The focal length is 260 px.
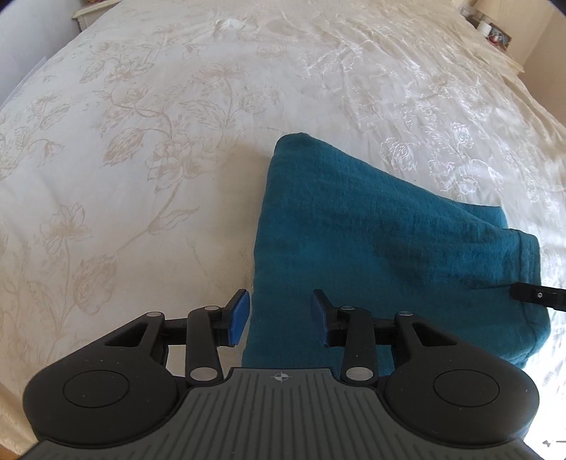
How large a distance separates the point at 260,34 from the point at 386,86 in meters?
0.25

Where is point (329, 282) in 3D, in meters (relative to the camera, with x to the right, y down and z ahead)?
(0.035, 0.032, 0.181)

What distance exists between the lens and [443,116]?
34.6 cm

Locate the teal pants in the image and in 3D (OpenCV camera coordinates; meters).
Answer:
(372, 254), at (0.070, 0.014, 0.189)

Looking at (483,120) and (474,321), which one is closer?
(474,321)

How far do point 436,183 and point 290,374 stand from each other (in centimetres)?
30.7

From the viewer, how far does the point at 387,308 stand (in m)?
0.17

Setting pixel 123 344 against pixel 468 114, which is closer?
pixel 123 344

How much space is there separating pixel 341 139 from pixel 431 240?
164mm

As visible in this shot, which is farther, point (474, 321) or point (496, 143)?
point (496, 143)

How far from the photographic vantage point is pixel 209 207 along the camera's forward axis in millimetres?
242

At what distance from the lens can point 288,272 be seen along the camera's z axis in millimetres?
188

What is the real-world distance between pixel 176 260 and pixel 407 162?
280 millimetres

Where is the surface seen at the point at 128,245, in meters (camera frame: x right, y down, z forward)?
(-0.141, 0.008, 0.217)

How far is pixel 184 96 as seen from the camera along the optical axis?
0.29 meters

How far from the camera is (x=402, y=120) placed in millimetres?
320

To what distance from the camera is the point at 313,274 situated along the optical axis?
0.19 m

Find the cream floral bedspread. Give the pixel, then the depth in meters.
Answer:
[142, 142], 0.261 meters

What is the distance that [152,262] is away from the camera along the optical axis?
0.21 meters
